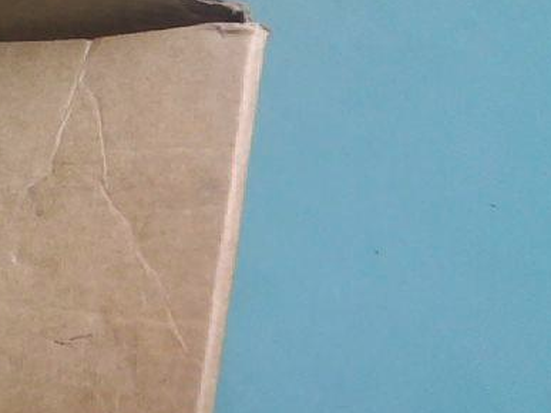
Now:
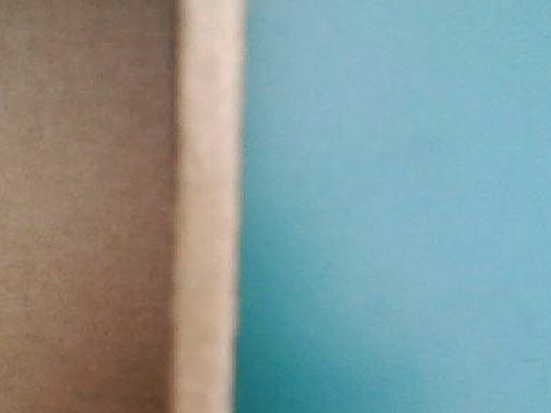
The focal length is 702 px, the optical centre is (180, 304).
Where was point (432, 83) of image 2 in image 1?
[271, 247]
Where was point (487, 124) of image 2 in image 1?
[303, 269]
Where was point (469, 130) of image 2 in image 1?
[294, 272]
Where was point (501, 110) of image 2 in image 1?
[310, 262]
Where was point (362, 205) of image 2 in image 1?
[239, 315]
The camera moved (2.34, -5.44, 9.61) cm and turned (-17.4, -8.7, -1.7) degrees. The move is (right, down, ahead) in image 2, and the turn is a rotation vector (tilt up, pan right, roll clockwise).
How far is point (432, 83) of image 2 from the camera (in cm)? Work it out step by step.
In image 1: (271, 247)
Lens distortion: small
With the camera's turn undone = (271, 247) rotated by (17.4, 8.7, 1.7) degrees = (400, 18)
Parallax in y = 18 − 83 = -65 px
Pixels from centre = 18 − 304 = -286 px
Depth = (focal length × move down − pixels from centre × move ahead) ÷ parallax = (702 × (-5.44) − (-286) × 9.61) ÷ (-65) = (-3818.88 − (-2748.46)) ÷ (-65) = -1070.42 ÷ (-65) = 16.5 cm
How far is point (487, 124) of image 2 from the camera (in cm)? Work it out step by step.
In image 1: (303, 269)
Lens distortion: small
With the camera's turn undone = (303, 269) rotated by (17.4, 8.7, 1.7) degrees = (434, 44)
Parallax in y = 44 − 124 = -80 px
Pixels from centre = 44 − 304 = -260 px
Depth = (focal length × move down − pixels from centre × move ahead) ÷ parallax = (702 × (-5.44) − (-260) × 9.61) ÷ (-80) = (-3818.88 − (-2498.6)) ÷ (-80) = -1320.28 ÷ (-80) = 16.5 cm
